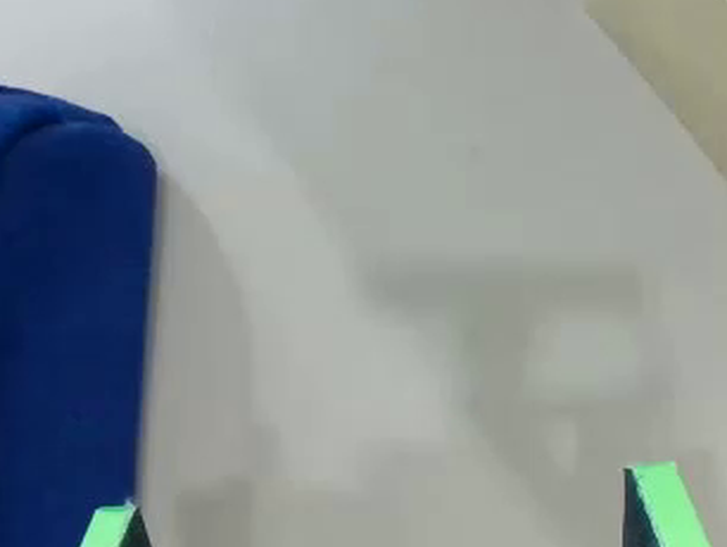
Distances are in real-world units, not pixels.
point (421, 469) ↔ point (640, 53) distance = 13.7 centimetres
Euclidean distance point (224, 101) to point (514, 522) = 15.7 centimetres
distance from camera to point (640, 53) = 23.6 centimetres
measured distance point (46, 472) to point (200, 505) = 5.4 centimetres
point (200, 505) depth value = 25.7 centimetres
